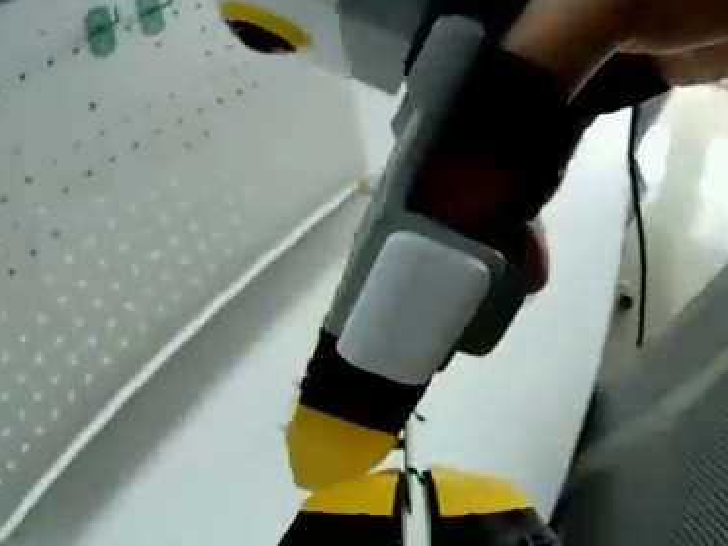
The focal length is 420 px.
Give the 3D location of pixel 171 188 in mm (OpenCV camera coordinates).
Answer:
(-187, -80, 366)

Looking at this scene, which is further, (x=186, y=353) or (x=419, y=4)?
(x=186, y=353)

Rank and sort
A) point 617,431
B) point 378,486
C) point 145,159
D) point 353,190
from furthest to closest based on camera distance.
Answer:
1. point 353,190
2. point 145,159
3. point 617,431
4. point 378,486

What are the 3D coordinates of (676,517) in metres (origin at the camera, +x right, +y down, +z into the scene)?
(0.160, 0.131, 0.144)

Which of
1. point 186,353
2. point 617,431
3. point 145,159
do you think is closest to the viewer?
point 617,431

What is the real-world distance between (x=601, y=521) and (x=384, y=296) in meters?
0.248

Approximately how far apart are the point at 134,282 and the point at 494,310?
0.366m

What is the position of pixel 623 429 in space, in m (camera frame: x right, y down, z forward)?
(0.181, 0.113, 0.238)

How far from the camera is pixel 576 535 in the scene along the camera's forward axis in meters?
0.206

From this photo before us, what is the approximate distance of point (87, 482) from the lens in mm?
291

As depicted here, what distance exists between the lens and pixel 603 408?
27.4 centimetres

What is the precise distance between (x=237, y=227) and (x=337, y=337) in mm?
396

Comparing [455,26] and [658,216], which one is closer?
[455,26]

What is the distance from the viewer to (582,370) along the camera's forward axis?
0.306m

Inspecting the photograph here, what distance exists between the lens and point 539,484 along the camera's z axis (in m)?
0.243

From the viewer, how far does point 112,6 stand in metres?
0.249

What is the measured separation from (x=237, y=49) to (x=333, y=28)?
372 millimetres

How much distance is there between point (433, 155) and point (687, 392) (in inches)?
9.34

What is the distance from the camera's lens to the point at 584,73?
0.059 m

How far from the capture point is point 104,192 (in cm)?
30.8

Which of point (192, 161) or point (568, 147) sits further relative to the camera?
point (192, 161)

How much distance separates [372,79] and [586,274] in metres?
0.362

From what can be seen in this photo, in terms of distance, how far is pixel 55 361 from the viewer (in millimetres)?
295
